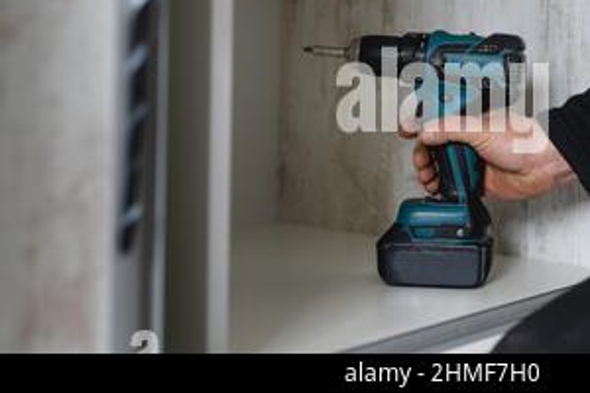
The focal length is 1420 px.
Which is further into the scene, the drill battery pack or the spot at <305, 197>?
Answer:
spot at <305, 197>
How much distance separates the camera from the cordless drill, in metres?
Answer:
1.35
What's the camera's distance to the spot at <551, 48>, in metres?
Answer:
1.45
What is the depth value of the spot at <176, 122>, in metres?
Answer:
1.05
Tell me the distance from the camera to the spot at <569, 77>. In metres, please.
Answer:
1.43
Estimate, in the real 3D scene, the distance from the drill battery pack at <433, 260> to the cordless drill at <459, 168>. In metres, please.
Answer:
0.09
